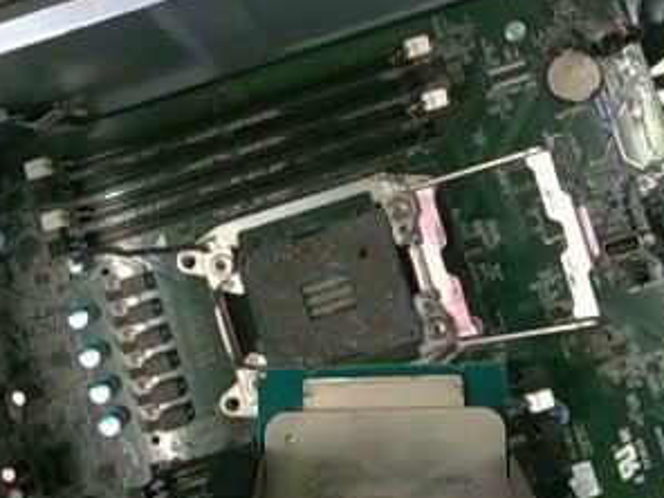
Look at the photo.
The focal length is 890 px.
Query: distance camera pixel (274, 45)
[cm] Answer in JSON.
Result: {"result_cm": 31.7}
Query: Work out how far pixel (214, 137) is from the cpu cover at (517, 238). [cm] Answer in JSON.
Result: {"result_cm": 12.1}
Query: Depth of pixel (566, 158) from the viewer? [cm] Answer in JSON.
Result: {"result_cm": 33.7}
Query: how far away is the cpu cover at (517, 238) from the camera in this shot
[cm] Answer in JSON.
Result: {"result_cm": 33.9}
Query: How far is pixel (369, 21) from me, looking through this camera? [cm] Answer in JSON.
Result: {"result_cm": 33.0}
Query: What distance is pixel (45, 247) from the camera at? [cm] Answer in JSON.
Result: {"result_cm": 34.3}
